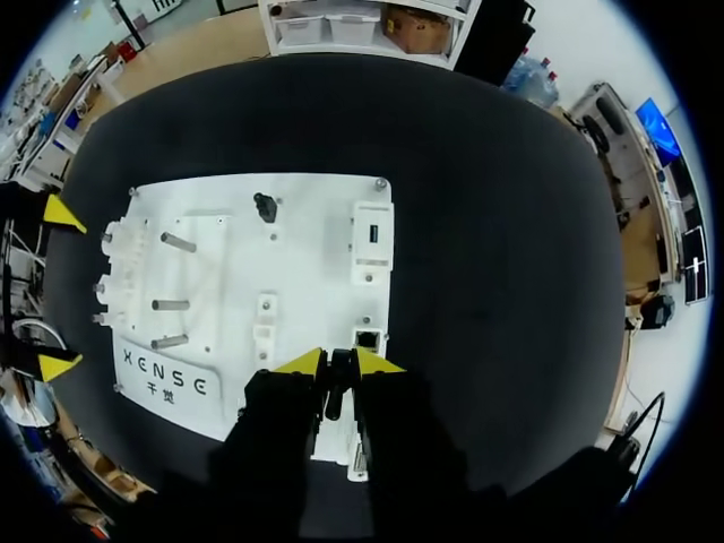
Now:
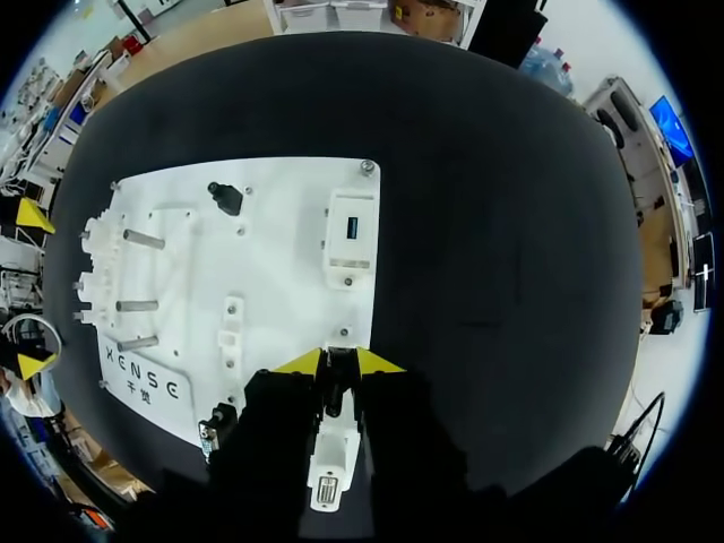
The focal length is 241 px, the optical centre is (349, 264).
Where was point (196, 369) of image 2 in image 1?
[227, 364]
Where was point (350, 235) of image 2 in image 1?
[372, 240]
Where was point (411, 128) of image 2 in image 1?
[414, 149]
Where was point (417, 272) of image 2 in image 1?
[424, 269]
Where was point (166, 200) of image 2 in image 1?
[195, 208]
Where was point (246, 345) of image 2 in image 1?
[278, 338]
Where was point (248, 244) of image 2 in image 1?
[281, 248]
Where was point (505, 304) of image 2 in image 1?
[496, 295]
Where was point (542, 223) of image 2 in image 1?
[526, 227]
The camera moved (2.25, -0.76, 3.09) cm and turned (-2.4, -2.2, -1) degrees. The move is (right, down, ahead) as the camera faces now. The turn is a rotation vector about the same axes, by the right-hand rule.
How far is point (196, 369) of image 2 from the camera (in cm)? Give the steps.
In image 1: (227, 364)
Lens distortion: too large to triangulate
Depth by eye ≈ 14.4 cm
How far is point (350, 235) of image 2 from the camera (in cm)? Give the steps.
In image 1: (372, 240)
Lens distortion: small
Corrected for the turn = (372, 240) rotated by (2.4, 2.2, 1) degrees = (382, 230)
Shift in x = 382 − 350 = 32 px
Pixels from centre = 382 − 349 = 33 px
Depth = (focal length × move right − pixels from centre × move ahead) / shift = (241 × 2.25 − 33 × 3.09) / 32 = (542.25 − 101.97) / 32 = 440.28 / 32 = 13.8 cm
